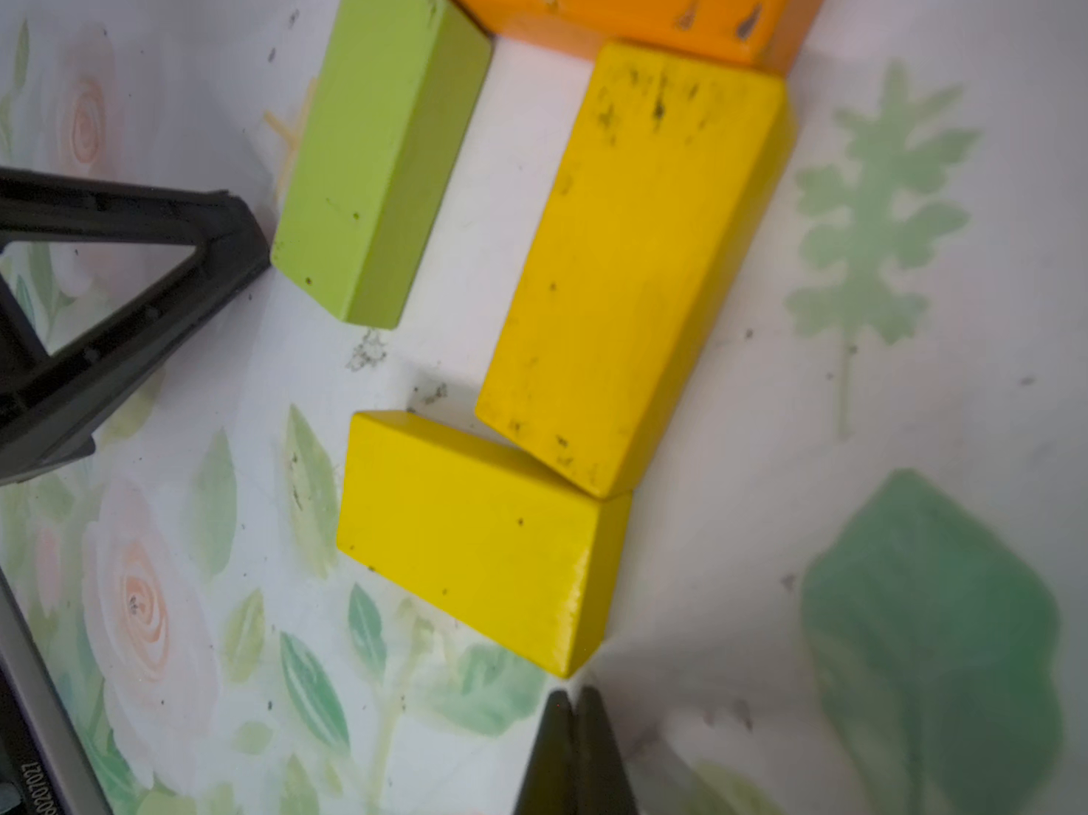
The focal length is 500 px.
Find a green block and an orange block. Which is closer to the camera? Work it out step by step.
Green block: at (410, 55), depth ≈ 9.1 cm
Orange block: at (734, 12), depth ≈ 6.5 cm
Depths: 6.5 < 9.1
Answer: orange block
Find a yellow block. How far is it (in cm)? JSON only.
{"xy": [685, 129], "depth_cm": 6.8}
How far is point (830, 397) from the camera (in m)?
0.074
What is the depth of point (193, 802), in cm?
17.9
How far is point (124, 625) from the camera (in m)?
0.199
